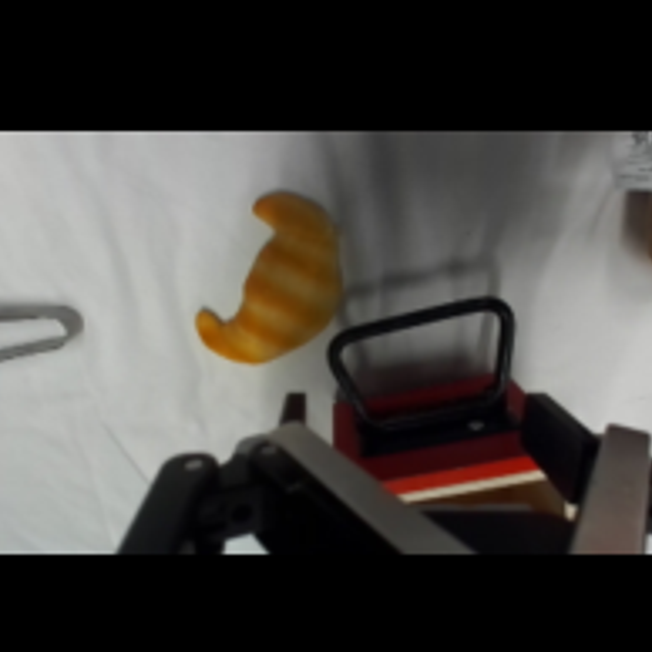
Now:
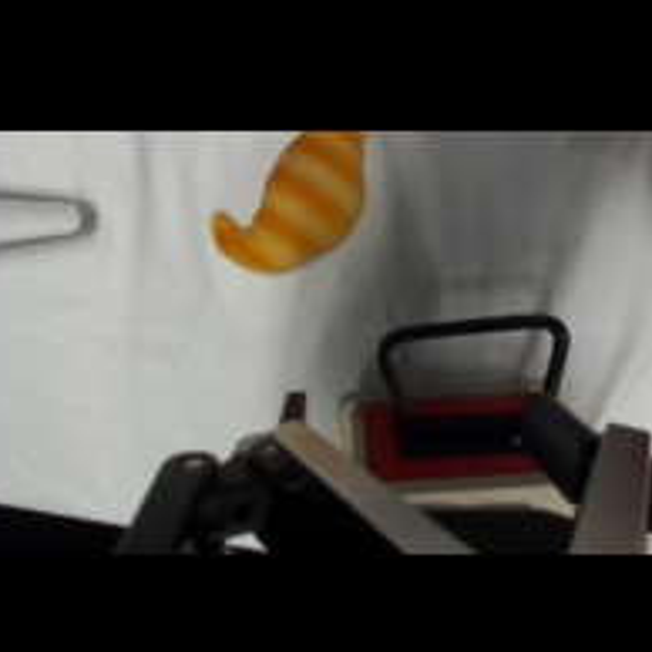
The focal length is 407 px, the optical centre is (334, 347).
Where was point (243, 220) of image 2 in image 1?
[226, 314]
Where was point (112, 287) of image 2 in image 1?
[105, 381]
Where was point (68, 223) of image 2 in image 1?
[54, 330]
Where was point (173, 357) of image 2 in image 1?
[171, 438]
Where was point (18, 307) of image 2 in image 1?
[16, 406]
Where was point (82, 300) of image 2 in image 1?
[77, 395]
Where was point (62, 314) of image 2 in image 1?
[59, 408]
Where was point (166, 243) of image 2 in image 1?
[153, 340]
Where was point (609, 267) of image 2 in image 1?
[574, 330]
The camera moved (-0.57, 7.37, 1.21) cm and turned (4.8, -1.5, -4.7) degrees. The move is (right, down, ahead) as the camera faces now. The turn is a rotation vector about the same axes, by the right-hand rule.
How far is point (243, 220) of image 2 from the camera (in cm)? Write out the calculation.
Match in image 1: (226, 314)
Lens distortion: small
Without the rotation = (226, 314) rotated by (-4.8, 1.5, 4.7) degrees = (239, 340)
Shift in y = 340 − 220 = 120 px
Pixels from centre = 340 − 347 = -7 px
Depth = (focal length × move down − pixels from centre × move ahead) / shift = (407 × 7.37 − (-7) × 1.21) / 120 = (2999.59 − (-8.47)) / 120 = 3008.06 / 120 = 25.1 cm
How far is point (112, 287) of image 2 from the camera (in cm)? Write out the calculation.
Match in image 1: (105, 381)
Lens distortion: small
Without the rotation = (105, 381) rotated by (-4.8, 1.5, 4.7) degrees = (114, 396)
Shift in y = 396 − 287 = 109 px
Pixels from centre = 396 − 347 = 49 px
Depth = (focal length × move down − pixels from centre × move ahead) / shift = (407 × 7.37 − 49 × 1.21) / 109 = (2999.59 − 59.29) / 109 = 2940.3 / 109 = 27.0 cm
